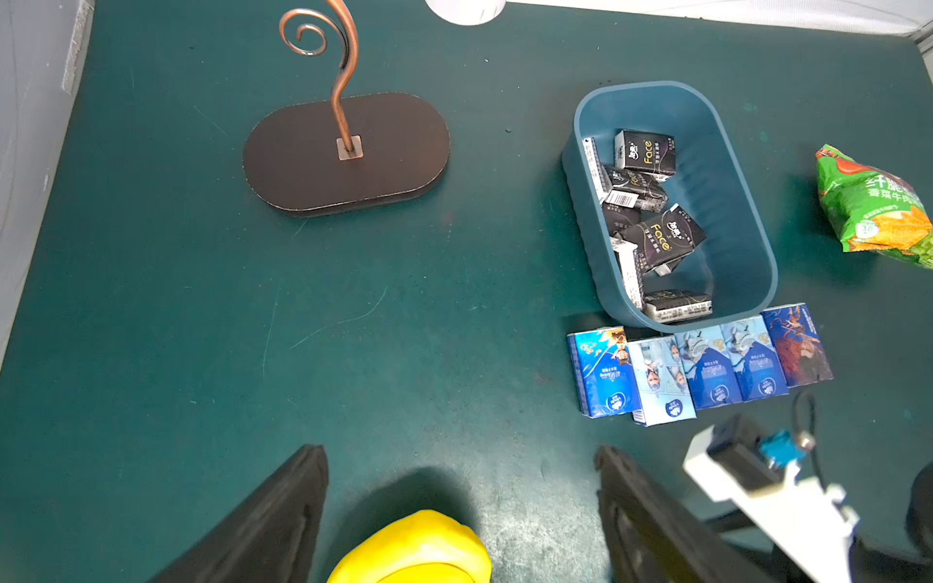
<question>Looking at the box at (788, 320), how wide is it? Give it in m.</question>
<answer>~0.047 m</answer>
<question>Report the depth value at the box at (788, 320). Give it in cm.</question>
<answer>~33.5 cm</answer>
